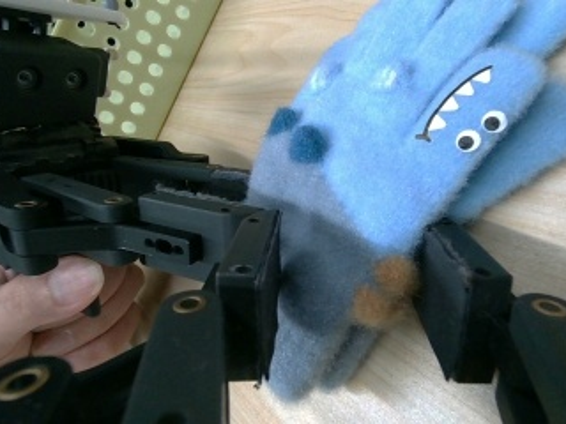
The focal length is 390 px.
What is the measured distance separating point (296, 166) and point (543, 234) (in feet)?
0.236

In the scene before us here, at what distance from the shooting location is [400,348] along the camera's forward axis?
0.341 feet

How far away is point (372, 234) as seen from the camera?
0.342 ft

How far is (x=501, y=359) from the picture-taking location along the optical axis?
0.062 metres

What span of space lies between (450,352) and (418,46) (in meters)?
0.087

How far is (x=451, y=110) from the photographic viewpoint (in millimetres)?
97

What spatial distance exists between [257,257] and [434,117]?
6.3 centimetres

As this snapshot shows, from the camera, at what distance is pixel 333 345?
10.5 centimetres

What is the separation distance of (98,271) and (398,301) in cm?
10.3

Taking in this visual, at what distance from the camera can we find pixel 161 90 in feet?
0.926

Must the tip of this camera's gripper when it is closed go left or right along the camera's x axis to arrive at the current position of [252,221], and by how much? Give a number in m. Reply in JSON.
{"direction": "left", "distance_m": 0.023}

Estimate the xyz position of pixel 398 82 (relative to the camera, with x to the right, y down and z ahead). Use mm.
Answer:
(34, -38, 110)

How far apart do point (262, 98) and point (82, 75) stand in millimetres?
82

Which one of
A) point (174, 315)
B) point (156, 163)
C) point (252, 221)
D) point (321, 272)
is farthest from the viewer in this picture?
point (156, 163)

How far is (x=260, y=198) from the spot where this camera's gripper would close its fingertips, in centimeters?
3.3

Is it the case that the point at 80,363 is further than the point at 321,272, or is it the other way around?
the point at 80,363

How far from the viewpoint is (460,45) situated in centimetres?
10.4

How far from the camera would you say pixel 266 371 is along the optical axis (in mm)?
78

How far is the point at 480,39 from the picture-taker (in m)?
0.101

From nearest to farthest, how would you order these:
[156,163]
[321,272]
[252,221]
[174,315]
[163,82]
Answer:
1. [174,315]
2. [252,221]
3. [321,272]
4. [156,163]
5. [163,82]

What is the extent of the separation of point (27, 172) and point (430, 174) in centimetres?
13.9

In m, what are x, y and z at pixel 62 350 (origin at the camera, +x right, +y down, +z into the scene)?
(-0.097, 0.061, 0.176)

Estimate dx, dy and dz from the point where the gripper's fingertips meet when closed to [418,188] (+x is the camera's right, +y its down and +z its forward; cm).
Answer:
(2.0, -1.3, -1.2)

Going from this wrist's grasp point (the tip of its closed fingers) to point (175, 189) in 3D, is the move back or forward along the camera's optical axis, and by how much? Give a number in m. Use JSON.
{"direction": "forward", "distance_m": 0.051}

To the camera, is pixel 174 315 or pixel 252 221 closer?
pixel 174 315

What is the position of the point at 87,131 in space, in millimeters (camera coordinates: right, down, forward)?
(-87, -36, 177)

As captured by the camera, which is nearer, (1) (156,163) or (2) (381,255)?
(2) (381,255)
